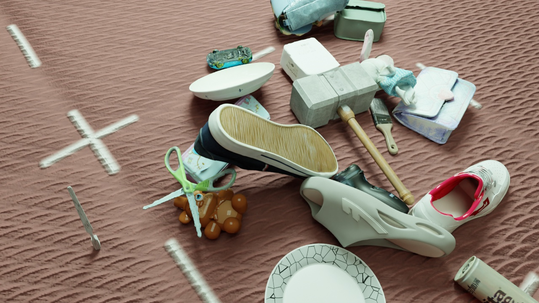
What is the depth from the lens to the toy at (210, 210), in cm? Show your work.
Opposite edges: (173, 204), (247, 204)
True size parallel to the image plane ≈ 12.6 cm
Apparent size = 247 − 173 = 74 px
Focal length ≈ 390 px
Depth = focal length × true size / apparent size = 390 × 12.6 / 74 = 66.4 cm
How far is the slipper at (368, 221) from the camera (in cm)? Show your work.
Opposite edges: (300, 187), (449, 253)
True size parallel to the image plane ≈ 27.1 cm
Apparent size = √((449 − 300)² + (253 − 187)²) = 163 px
Depth = focal length × true size / apparent size = 390 × 27.1 / 163 = 64.8 cm
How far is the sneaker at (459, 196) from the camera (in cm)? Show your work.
Opposite edges: (409, 214), (502, 164)
True size parallel to the image plane ≈ 18.9 cm
Apparent size = √((502 − 409)² + (214 − 164)²) = 106 px
Depth = focal length × true size / apparent size = 390 × 18.9 / 106 = 69.5 cm
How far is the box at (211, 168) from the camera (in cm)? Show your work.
Opposite edges: (187, 178), (263, 106)
True size parallel to the image plane ≈ 20.3 cm
Apparent size = √((263 − 187)² + (178 − 106)²) = 105 px
Depth = focal length × true size / apparent size = 390 × 20.3 / 105 = 75.4 cm
